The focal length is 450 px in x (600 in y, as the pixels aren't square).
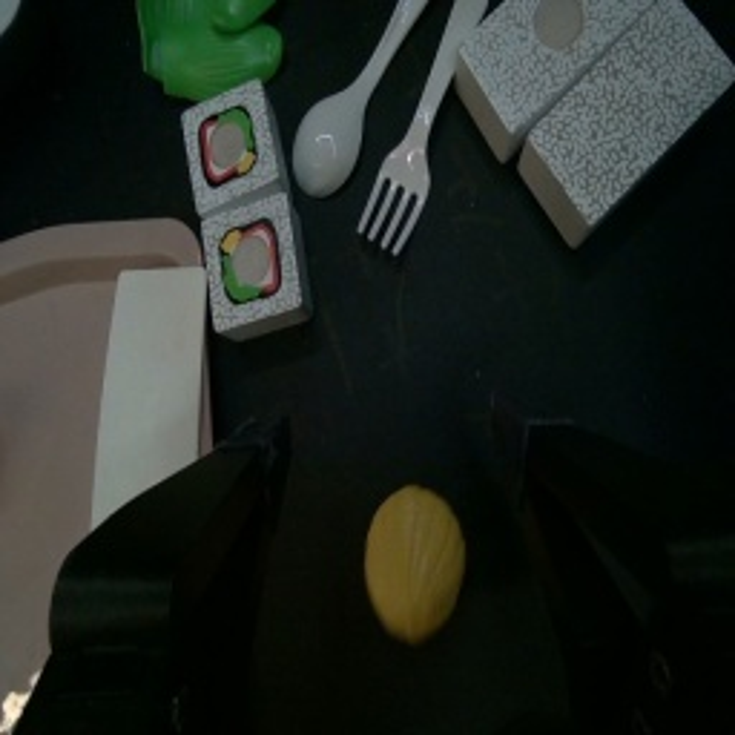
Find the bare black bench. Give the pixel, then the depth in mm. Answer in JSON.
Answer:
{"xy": [607, 345], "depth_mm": 169}

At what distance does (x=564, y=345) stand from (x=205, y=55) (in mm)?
178

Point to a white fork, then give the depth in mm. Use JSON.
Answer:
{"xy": [417, 150], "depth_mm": 182}

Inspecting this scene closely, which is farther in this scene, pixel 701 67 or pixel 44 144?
pixel 44 144

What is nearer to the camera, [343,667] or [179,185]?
[343,667]

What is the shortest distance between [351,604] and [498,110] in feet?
0.49

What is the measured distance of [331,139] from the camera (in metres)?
0.19

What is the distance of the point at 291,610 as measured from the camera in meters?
0.17

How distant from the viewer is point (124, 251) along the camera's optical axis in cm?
19.6

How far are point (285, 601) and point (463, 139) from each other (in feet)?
0.52

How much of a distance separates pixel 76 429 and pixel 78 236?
6.5 cm

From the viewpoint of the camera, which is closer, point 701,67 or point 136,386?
point 701,67

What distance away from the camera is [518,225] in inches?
7.06

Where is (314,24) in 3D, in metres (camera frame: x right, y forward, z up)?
(-0.025, 0.204, 0.117)

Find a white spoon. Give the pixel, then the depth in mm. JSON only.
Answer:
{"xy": [360, 107], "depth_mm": 190}

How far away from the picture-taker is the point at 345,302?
18.5 cm

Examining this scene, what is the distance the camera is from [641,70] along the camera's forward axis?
0.519 feet

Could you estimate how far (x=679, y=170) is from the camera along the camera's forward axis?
0.17 m

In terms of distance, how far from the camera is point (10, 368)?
0.21 metres

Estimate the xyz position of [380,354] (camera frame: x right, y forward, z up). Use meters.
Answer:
(0.004, 0.180, 0.003)
